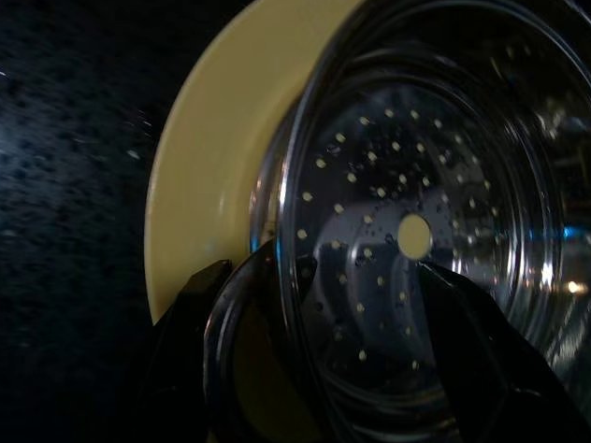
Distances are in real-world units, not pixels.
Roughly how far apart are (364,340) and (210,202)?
0.236ft

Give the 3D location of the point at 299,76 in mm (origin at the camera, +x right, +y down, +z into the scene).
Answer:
(1, -50, 128)

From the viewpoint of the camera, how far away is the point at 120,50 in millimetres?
122

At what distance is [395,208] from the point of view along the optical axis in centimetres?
14.4

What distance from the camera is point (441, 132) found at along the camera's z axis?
158 millimetres

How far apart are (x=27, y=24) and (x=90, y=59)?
1.8 cm

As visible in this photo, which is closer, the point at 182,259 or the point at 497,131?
the point at 182,259

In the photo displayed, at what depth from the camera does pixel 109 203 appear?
11.9 cm

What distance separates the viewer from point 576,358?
0.515 ft

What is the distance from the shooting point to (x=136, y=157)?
122mm

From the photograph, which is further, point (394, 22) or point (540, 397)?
point (394, 22)

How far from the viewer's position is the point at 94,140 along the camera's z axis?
0.118 metres

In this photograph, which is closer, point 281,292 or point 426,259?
point 281,292

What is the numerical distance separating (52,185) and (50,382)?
0.058 m

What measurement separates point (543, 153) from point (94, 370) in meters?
0.190

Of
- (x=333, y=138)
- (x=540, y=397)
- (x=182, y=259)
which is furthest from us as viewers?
(x=333, y=138)

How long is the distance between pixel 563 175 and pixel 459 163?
46 mm

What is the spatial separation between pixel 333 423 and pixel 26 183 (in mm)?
106

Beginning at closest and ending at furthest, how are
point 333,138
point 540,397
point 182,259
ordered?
point 540,397
point 182,259
point 333,138

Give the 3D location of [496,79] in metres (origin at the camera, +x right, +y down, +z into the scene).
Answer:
(0.082, -0.058, 0.153)

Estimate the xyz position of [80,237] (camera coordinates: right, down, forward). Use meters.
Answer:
(-0.066, 0.005, 0.115)

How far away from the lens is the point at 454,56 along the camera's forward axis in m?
0.144

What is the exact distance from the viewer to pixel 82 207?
0.380 feet
